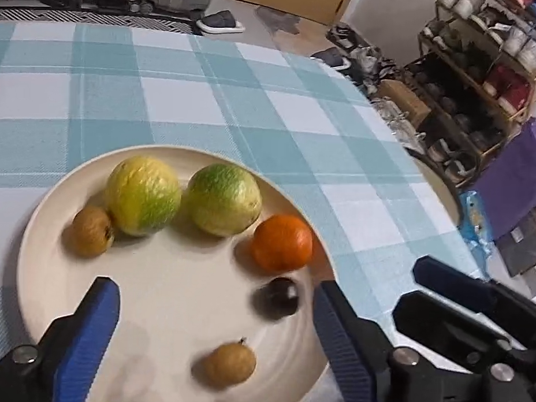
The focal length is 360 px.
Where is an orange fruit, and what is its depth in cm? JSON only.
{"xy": [281, 244], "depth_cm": 22.3}
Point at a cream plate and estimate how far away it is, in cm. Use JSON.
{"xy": [188, 286], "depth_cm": 21.6}
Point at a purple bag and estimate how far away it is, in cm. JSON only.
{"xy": [512, 169], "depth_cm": 105.9}
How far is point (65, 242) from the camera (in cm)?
20.3
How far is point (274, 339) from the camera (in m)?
0.210
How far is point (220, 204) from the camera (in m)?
0.217
